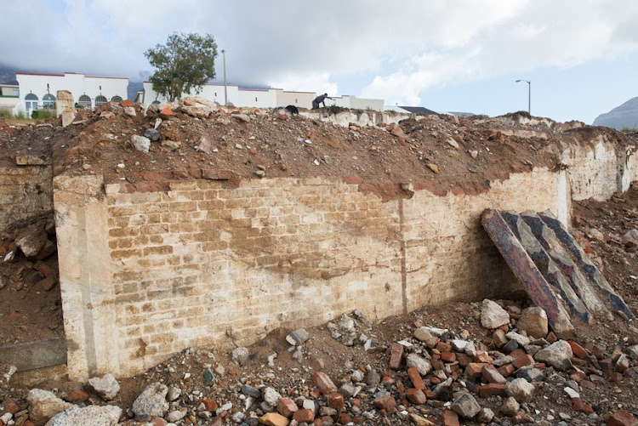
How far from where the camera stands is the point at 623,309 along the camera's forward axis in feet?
22.6

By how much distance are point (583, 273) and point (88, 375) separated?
819 centimetres

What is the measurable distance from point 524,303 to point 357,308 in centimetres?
321

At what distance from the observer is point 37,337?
185 inches

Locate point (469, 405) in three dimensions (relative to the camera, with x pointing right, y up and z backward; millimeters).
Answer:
(1644, -2105, -4434)

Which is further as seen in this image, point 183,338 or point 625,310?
point 625,310

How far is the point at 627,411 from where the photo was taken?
173 inches

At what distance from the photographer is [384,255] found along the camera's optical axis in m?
6.64

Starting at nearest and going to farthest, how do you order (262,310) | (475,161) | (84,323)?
(84,323)
(262,310)
(475,161)

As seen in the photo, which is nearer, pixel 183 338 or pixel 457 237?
pixel 183 338

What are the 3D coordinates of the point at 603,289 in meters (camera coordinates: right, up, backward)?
(5.08, -1.37, -7.23)

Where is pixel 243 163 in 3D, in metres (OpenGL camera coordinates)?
(-1.07, 0.70, -5.76)

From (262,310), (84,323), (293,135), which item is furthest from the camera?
(293,135)

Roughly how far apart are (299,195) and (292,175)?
30cm

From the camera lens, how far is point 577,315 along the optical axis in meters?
6.57

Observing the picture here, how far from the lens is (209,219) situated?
5.33 meters

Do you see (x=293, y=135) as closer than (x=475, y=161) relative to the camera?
Yes

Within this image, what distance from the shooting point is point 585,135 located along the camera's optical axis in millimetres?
13641

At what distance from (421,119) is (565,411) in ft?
23.4

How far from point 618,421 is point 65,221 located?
20.5ft

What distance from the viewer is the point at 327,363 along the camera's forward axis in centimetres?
552

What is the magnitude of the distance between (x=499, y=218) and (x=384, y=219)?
2.41 metres

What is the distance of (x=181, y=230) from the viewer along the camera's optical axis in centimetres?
519
